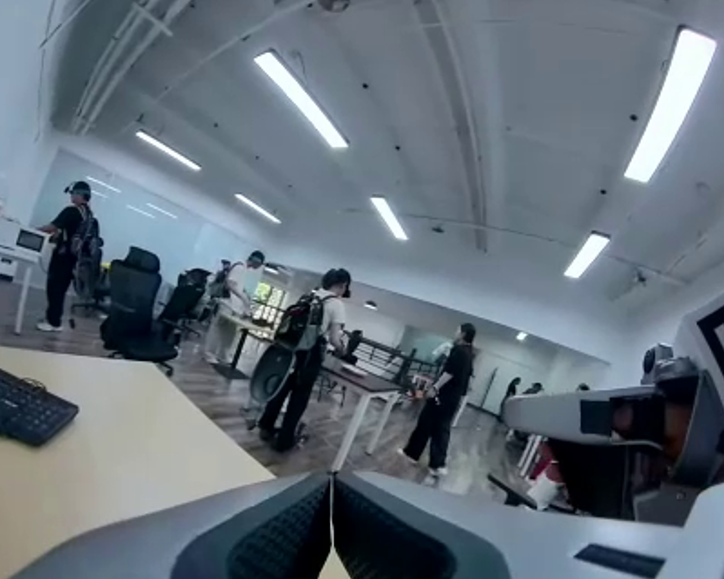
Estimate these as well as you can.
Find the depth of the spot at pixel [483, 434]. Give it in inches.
196.1 in.
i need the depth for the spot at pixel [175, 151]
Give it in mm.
3656 mm.
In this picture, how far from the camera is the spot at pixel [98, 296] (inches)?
116.6 in.
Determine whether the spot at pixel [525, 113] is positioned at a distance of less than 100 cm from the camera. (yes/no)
No.
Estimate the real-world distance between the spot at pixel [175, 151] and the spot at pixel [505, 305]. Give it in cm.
600.4 cm.
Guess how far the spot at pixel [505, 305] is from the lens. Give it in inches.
183.3 in.
